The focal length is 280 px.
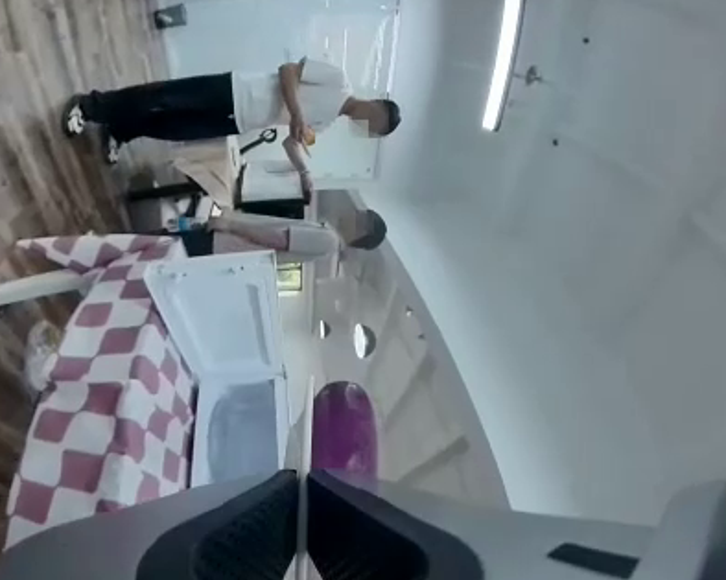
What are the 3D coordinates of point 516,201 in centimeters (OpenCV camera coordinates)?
(174.4, -101.0, 307.6)

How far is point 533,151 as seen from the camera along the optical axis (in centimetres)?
274.9

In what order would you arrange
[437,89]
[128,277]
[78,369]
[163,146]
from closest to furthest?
1. [78,369]
2. [128,277]
3. [163,146]
4. [437,89]

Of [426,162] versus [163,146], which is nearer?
[163,146]

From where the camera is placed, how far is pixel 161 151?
6.315 ft

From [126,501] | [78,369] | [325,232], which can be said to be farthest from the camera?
[325,232]

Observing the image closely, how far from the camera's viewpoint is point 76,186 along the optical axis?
88.9 centimetres

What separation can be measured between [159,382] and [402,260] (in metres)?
2.448

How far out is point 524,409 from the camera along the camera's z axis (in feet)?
5.634

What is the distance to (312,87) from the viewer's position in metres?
1.316

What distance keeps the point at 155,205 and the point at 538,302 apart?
3.556 meters

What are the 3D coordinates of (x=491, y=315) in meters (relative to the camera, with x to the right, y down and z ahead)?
(1.092, 0.198, 2.357)

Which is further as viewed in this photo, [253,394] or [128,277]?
[253,394]

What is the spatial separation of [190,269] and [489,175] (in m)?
3.759

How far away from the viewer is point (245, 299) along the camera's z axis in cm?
49.6

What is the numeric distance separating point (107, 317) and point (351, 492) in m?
0.611

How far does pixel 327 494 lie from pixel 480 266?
3.111 m

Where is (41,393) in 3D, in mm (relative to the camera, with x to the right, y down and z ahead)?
(-577, 171, 274)

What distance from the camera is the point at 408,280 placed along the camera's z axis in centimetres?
255.7

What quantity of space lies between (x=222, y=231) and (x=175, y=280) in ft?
2.709

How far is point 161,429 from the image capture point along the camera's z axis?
388 millimetres

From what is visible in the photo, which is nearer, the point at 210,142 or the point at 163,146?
the point at 210,142

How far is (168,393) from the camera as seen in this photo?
0.450 metres
